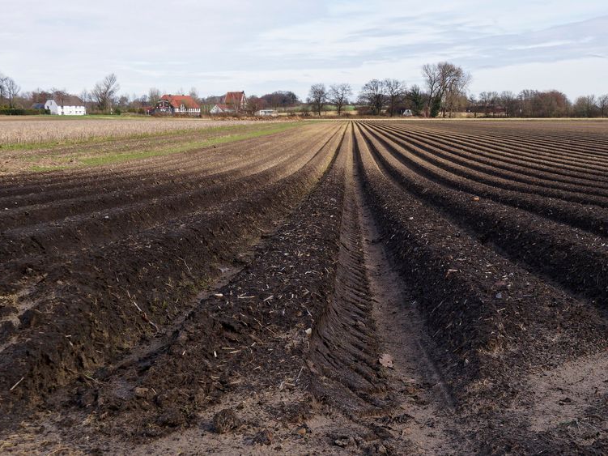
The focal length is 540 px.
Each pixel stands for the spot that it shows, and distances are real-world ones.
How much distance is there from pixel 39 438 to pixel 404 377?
3.28 m

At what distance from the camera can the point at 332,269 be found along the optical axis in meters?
8.04

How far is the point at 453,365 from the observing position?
18.0ft

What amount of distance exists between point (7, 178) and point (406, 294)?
14.4 metres

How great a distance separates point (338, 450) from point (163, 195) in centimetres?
1180

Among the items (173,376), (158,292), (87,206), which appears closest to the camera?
(173,376)

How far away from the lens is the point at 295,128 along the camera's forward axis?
68.5 meters

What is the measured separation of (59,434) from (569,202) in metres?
13.2

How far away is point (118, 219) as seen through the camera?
11.1 metres

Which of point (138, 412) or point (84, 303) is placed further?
point (84, 303)

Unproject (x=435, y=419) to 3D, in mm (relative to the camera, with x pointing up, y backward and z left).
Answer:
(-1638, -4561, -1133)

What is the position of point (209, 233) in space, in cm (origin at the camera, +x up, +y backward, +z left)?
(-11, -1006, 175)

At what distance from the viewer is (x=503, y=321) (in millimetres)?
6101

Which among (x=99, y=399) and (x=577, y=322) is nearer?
(x=99, y=399)

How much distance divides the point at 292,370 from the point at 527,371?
2.34 m

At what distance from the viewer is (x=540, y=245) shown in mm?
9565

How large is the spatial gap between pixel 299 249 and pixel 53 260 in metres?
3.69

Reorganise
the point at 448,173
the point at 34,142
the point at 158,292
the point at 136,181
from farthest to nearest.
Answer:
1. the point at 34,142
2. the point at 448,173
3. the point at 136,181
4. the point at 158,292

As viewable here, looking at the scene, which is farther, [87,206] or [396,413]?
[87,206]

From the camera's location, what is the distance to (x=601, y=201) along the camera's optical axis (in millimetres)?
13959

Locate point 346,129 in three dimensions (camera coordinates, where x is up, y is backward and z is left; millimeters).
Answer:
(12254, -67021, -5291)

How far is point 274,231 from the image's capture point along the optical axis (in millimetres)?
12166

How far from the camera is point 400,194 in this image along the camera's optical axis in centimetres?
1595
